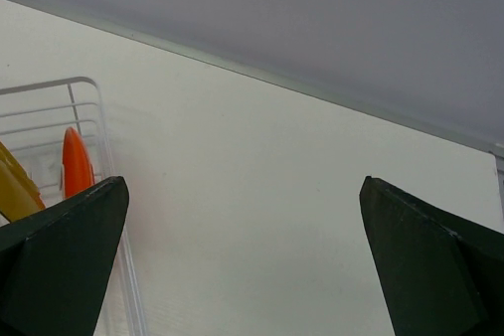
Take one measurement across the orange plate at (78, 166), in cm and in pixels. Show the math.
Physical size ≈ 2.4 cm
Edges: (63, 163), (89, 163)
Size in the image = 89 - 63 = 26 px
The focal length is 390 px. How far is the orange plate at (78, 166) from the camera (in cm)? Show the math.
Depth = focal length * physical size / size in the image = 390 * 2.4 / 26 = 36.0 cm
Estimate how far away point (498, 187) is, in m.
0.59
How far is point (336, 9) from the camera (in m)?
0.55
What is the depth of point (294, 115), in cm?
61.1
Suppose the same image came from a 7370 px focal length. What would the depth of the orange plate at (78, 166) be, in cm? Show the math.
Depth = focal length * physical size / size in the image = 7370 * 2.4 / 26 = 680.3 cm
